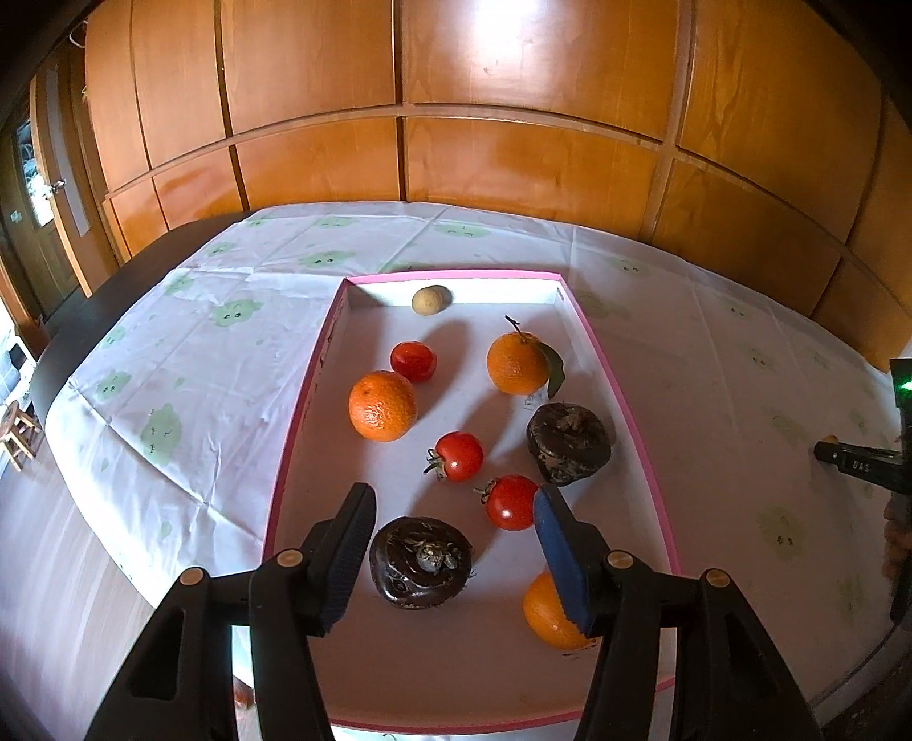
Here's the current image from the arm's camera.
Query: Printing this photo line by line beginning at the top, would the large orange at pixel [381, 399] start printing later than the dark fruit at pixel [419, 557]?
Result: No
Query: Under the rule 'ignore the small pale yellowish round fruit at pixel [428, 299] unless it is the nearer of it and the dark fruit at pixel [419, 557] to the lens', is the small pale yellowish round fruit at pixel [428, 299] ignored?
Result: Yes
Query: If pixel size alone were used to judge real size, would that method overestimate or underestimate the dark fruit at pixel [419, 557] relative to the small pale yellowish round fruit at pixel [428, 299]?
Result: Overestimate
